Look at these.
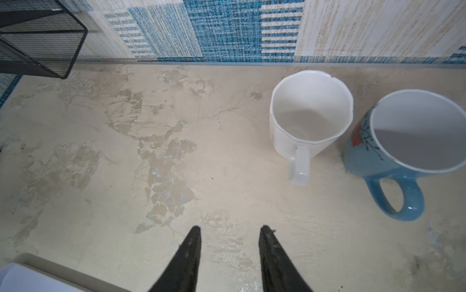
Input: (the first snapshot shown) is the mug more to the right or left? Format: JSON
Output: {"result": "right"}
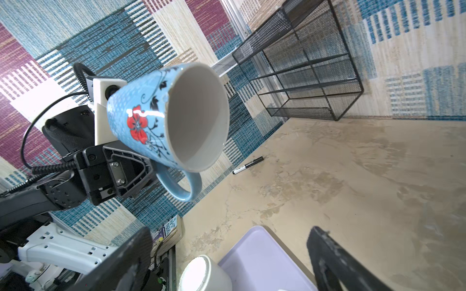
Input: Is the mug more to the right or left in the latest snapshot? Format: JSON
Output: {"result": "left"}
